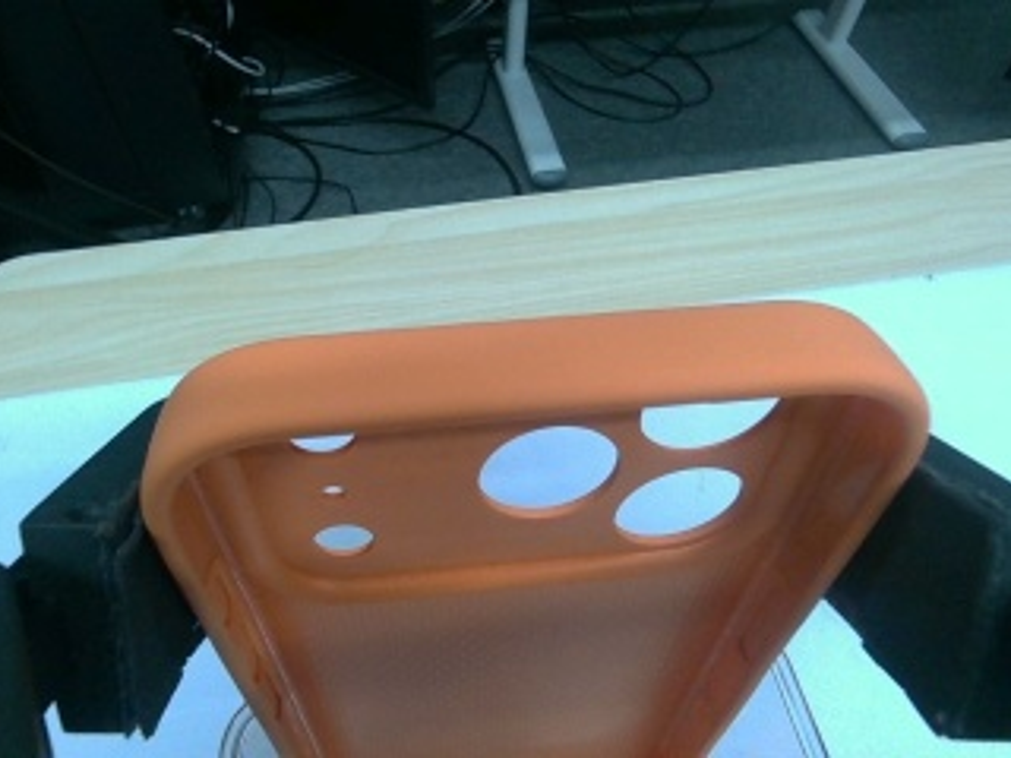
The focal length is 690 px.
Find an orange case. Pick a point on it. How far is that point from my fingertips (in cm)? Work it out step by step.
Where the fingertips would meet: pixel (511, 418), depth ≈ 11.2 cm
Orange case: pixel (516, 633), depth ≈ 9.2 cm
Ahead = object depth − fingertip depth = 9.2 − 11.2 = -2.0 cm
Right of the fingertips ≈ -0.1 cm
Down from the fingertips ≈ 2.8 cm
Straight-line distance = √(ahead² + right² + down²) = √((-2.0)² + (-0.1)² + 2.8²) = 3.4 cm
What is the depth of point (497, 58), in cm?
150.5
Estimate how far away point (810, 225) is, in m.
0.317
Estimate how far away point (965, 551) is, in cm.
6.5
